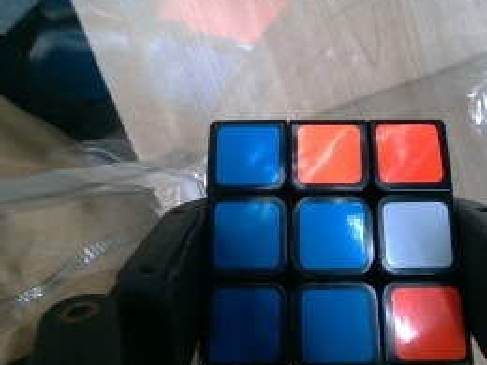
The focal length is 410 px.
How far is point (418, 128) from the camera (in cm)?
9.6
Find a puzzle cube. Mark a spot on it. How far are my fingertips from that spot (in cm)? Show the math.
Where the fingertips would meet: at (323, 220), depth ≈ 11.2 cm
Puzzle cube: at (338, 244), depth ≈ 8.9 cm
Ahead = object depth − fingertip depth = 8.9 − 11.2 = -2.3 cm
Right of the fingertips ≈ 0.1 cm
Down from the fingertips ≈ 0.4 cm
Total distance = √(ahead² + right² + down²) = √((-2.3)² + 0.1² + 0.4²) = 2.3 cm
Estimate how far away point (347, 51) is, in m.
0.187
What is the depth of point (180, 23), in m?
0.194
